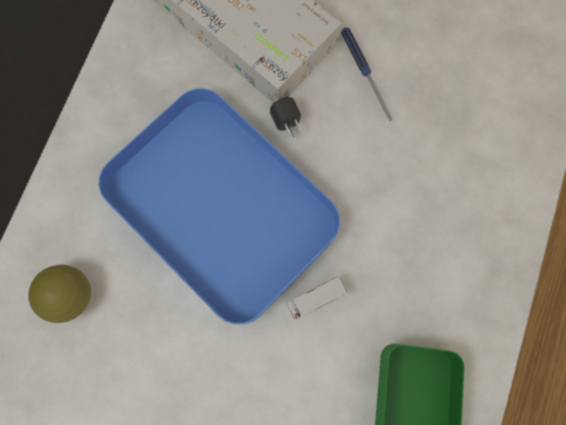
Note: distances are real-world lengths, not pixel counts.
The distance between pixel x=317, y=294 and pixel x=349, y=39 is 31 centimeters.
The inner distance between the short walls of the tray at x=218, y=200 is 24 centimeters.
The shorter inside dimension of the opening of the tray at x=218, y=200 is 17 centimeters.
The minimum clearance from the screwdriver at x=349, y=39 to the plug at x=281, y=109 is 9 centimeters.
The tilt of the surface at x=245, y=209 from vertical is 90°.
